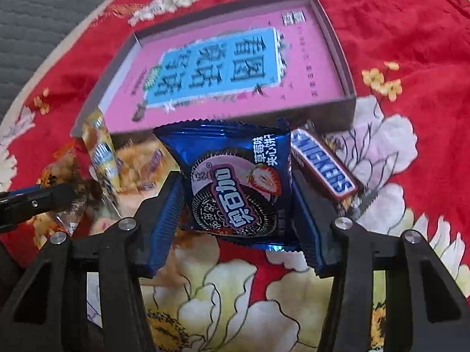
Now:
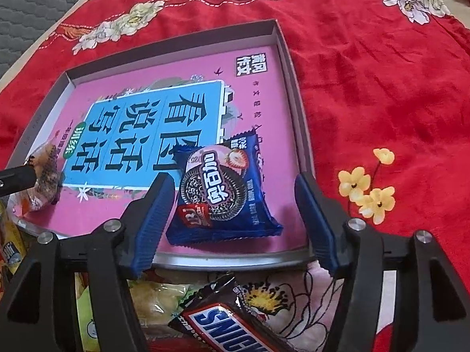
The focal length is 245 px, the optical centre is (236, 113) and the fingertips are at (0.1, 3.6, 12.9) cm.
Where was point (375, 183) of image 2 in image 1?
[387, 79]
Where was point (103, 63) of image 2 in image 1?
[166, 25]
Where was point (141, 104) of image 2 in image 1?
[211, 46]
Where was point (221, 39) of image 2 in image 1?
[267, 3]
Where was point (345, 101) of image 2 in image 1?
[361, 35]
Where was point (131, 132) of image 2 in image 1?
[207, 63]
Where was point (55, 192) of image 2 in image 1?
[140, 112]
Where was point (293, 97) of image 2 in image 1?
[329, 34]
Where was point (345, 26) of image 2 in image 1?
out of view
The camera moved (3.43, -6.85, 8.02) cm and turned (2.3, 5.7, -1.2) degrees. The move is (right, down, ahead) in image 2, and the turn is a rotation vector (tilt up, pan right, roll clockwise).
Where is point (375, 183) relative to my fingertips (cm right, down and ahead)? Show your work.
Match in image 1: (387, 79)
Lens distortion: too large to triangulate
Depth ≈ 13.7 cm
Right of the camera ≈ 9.1 cm
Down from the camera ≈ 4.6 cm
From the fingertips = (right, down, depth) - fingertips = (9.1, 4.6, 13.7) - (0.1, 3.6, 12.9) = (9.0, 1.0, 0.8) cm
Between the fingers? no
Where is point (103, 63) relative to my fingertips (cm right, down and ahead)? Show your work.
Match in image 1: (166, 25)
Lens distortion: too large to triangulate
Depth ≈ 28.2 cm
Right of the camera ≈ -17.4 cm
Down from the camera ≈ -6.6 cm
From the fingertips = (right, down, depth) - fingertips = (-17.4, -6.6, 28.2) - (0.1, 3.6, 12.9) = (-17.5, -10.2, 15.3) cm
Between the fingers? no
